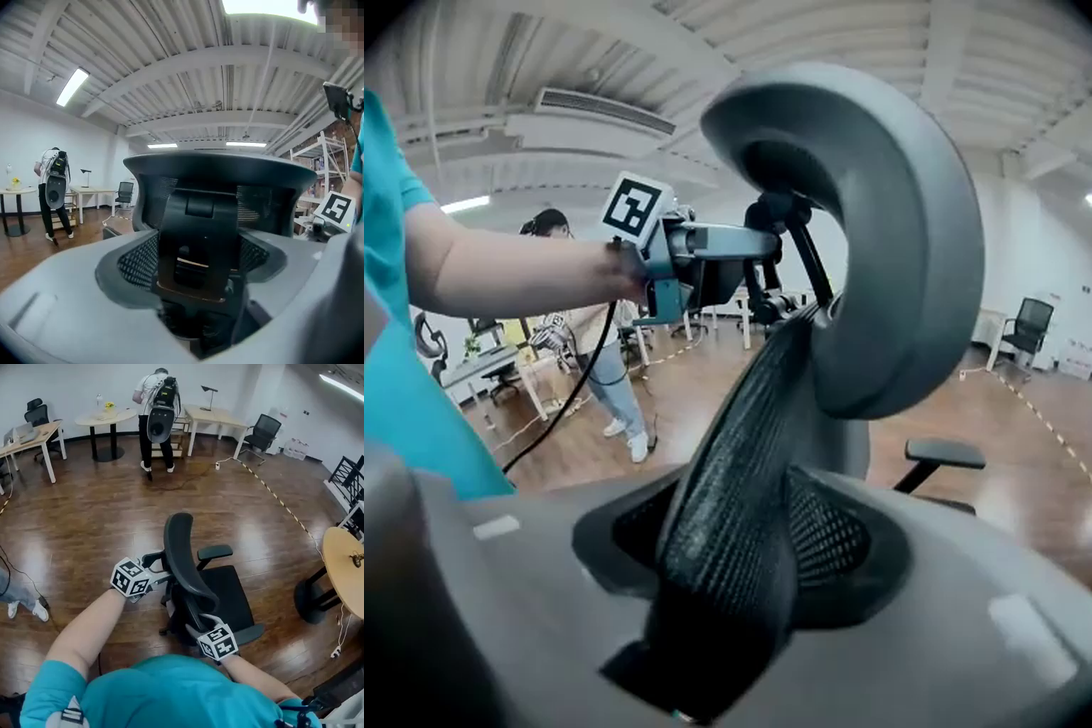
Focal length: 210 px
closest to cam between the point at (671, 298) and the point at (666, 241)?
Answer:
The point at (666, 241).
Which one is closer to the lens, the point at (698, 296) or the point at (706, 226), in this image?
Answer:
The point at (706, 226).
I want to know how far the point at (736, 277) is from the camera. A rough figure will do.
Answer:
~216mm.
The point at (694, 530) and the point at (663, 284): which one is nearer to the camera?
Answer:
The point at (694, 530).
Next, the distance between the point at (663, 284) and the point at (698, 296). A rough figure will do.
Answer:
~37mm.
